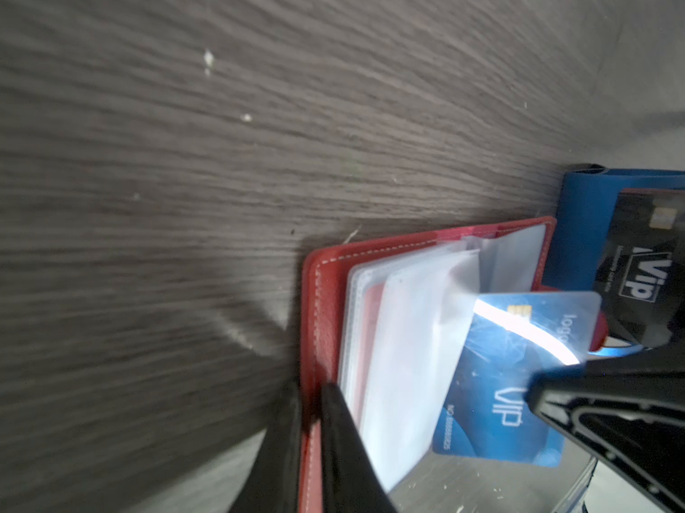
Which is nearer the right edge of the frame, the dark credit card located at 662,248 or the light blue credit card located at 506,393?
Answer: the dark credit card
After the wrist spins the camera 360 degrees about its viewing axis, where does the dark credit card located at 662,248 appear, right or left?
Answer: right
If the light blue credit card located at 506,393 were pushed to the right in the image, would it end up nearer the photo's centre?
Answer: no
